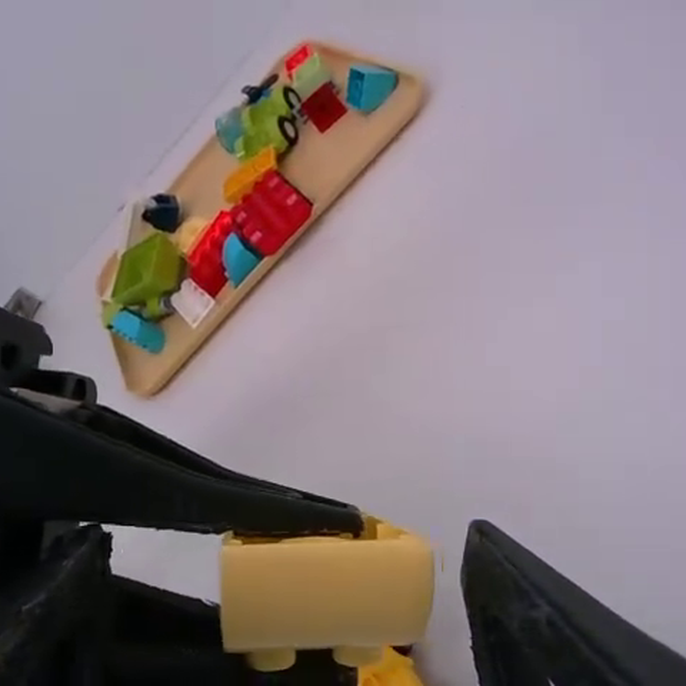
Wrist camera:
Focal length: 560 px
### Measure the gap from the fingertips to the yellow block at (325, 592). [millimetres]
The gap is 10 mm.

